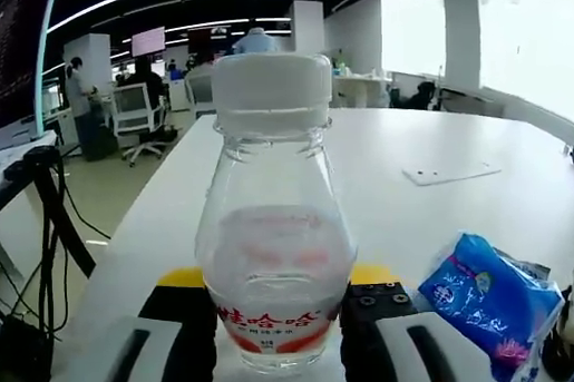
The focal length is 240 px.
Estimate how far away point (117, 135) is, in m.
2.227
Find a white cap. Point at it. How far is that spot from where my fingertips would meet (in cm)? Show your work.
Where the fingertips would meet: at (264, 256), depth ≈ 12.4 cm
White cap: at (265, 92), depth ≈ 5.6 cm
Ahead = object depth - fingertip depth = 5.6 - 12.4 = -6.8 cm
Right of the fingertips ≈ 0.2 cm
Down from the fingertips ≈ -6.8 cm
Total distance = √(ahead² + right² + down²) = √((-6.8)² + 0.2² + (-6.8)²) = 9.6 cm
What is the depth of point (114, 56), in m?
4.654
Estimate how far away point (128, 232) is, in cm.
25.2
